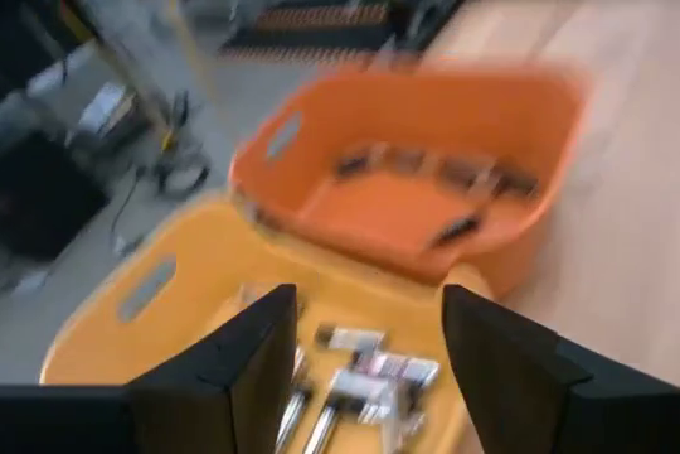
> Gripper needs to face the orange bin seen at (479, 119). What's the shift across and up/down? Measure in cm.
8.8 centimeters right, 3.2 centimeters up
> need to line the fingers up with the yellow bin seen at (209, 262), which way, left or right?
left
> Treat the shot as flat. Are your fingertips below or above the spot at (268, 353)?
above
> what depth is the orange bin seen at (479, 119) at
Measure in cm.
roughly 29.1 centimeters
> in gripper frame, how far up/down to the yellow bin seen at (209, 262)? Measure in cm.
5.9 centimeters down
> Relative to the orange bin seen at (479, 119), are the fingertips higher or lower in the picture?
lower
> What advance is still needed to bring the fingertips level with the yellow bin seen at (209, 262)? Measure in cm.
roughly 15.6 centimeters
